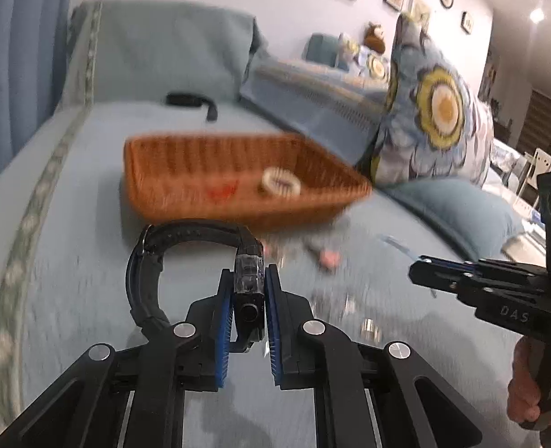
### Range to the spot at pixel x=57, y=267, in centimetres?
20.2 centimetres

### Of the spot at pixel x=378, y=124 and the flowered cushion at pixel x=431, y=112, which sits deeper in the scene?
The spot at pixel x=378, y=124

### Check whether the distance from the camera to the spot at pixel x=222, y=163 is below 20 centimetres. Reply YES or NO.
NO

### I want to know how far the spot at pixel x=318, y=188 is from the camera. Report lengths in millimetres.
415 millimetres

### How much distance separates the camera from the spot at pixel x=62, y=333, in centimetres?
15.5 centimetres

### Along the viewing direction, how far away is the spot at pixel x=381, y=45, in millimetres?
1410 millimetres

